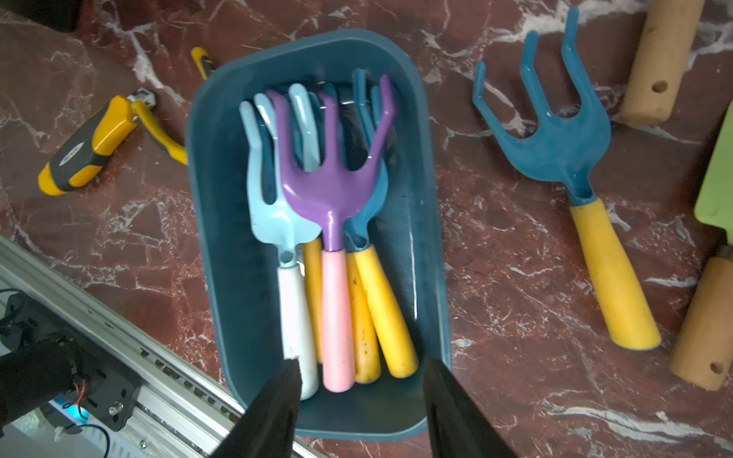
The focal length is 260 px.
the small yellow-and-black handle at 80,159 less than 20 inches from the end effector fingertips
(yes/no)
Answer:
yes
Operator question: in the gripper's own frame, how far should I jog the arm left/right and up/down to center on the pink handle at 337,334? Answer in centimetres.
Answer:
1.8 centimetres to the left / 6.8 centimetres down
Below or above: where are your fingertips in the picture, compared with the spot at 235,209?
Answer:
below
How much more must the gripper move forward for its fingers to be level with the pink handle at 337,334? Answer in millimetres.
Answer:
~76 millimetres
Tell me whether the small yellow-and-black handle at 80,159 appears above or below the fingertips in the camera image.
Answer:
above
